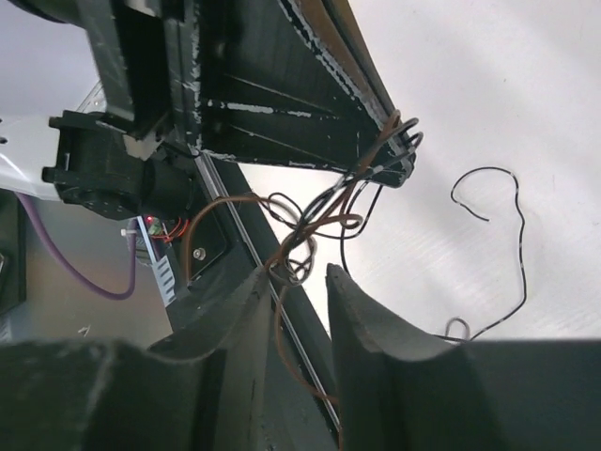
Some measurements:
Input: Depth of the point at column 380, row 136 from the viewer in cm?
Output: 12.5cm
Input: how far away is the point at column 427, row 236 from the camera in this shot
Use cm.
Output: 29.3cm
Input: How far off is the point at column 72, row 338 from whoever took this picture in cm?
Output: 49.8cm
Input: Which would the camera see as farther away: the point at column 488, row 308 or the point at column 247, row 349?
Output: the point at column 488, row 308
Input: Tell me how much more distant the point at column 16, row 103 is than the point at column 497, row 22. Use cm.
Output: 26.7cm
